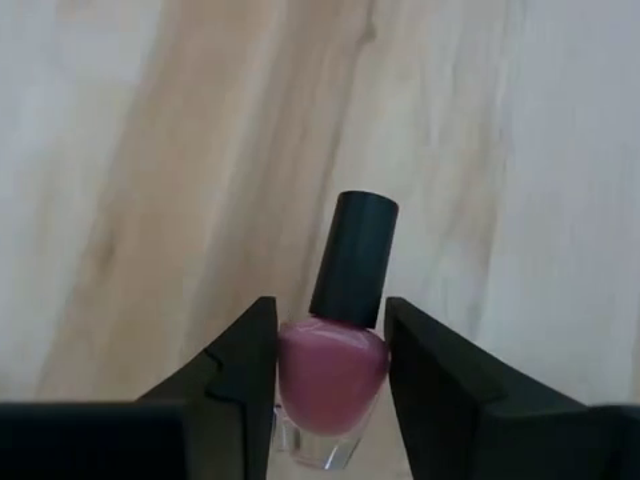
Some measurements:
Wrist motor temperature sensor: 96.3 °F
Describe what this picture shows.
A pink nail polish bottle with a black cap sits between black gripper fingers, with a light wood-grain surface behind it.
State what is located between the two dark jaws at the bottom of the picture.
A bottle of pink nail polish is between the two jaws.
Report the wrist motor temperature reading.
The wrist motor temperature is 96.3 °F.
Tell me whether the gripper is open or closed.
Partly open, around an object
At what distance from the camera does the black cap at pixel (354, 260) appear?
0.096 m.
